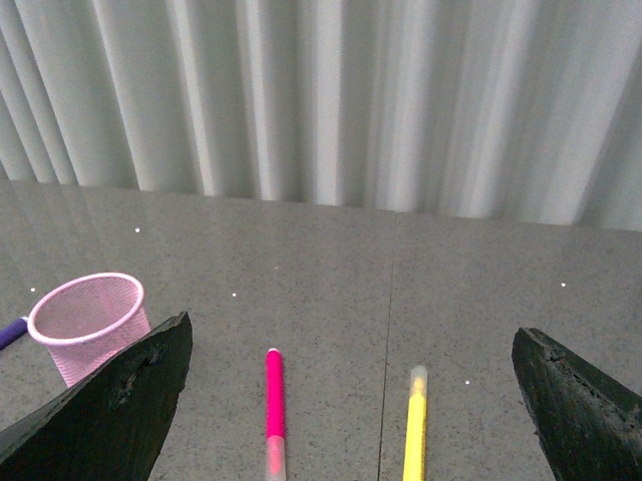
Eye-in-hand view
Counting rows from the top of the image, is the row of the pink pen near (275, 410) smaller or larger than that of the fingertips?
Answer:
The row number is larger for the pink pen near (275, 410).
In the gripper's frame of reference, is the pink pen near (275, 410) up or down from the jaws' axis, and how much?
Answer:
Move 9 inches down.
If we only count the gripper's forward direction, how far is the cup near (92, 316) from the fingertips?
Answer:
It's 8 inches.
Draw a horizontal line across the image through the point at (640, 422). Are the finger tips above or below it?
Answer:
The finger tips appear above the point at (640, 422) in the image.
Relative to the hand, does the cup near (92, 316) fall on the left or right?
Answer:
The answer is left.
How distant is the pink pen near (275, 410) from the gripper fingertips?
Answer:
About 11 inches from the pink pen near (275, 410).
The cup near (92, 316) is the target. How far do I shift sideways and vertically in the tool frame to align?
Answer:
You'd move 9 inches left and 7 inches down.
